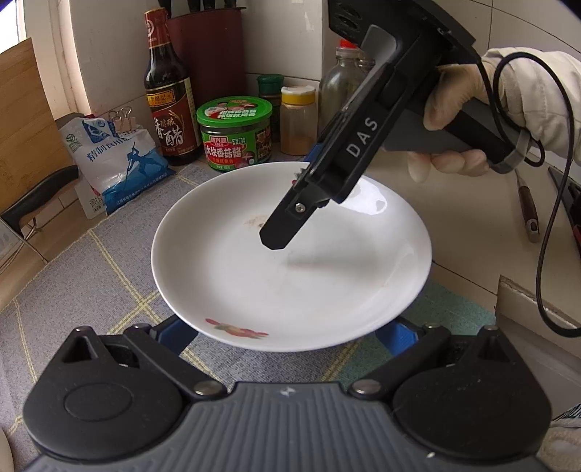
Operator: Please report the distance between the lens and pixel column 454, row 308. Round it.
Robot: 20 cm.
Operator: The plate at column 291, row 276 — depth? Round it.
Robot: 17 cm.
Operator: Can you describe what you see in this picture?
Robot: A white plate is in front of my black gripper in a kitchen, with a black device in a gloved hand reaching over it and a bottle, jars and a packet behind.
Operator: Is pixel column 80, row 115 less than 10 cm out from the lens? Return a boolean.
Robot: False
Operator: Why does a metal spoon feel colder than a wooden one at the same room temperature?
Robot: Metal conducts heat away from your hand faster than wood does.
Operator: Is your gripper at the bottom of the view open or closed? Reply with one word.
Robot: Open
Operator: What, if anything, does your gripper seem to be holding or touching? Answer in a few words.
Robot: A white plate
